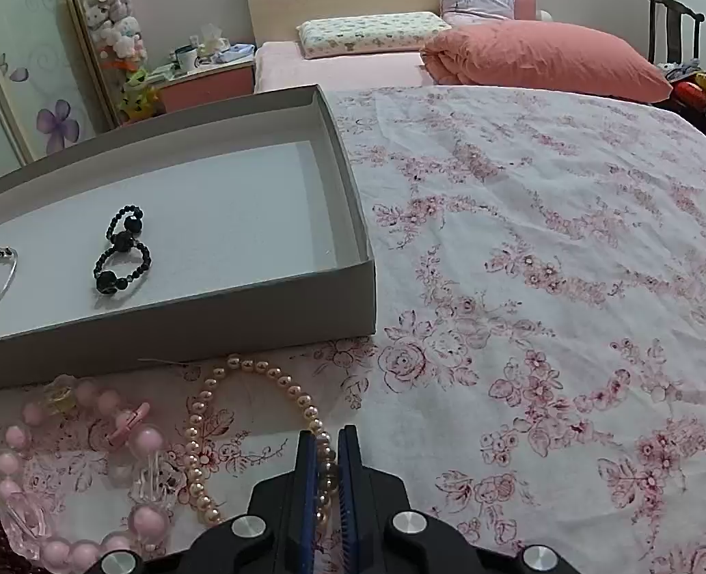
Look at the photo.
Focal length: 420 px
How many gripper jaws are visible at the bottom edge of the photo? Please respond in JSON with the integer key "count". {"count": 2}
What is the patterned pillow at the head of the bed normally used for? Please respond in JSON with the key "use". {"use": "supporting the head during sleep"}
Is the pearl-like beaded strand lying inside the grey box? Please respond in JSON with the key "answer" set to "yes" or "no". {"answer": "no"}
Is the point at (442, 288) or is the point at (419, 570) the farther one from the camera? the point at (442, 288)
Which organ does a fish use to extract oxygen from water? Its gills
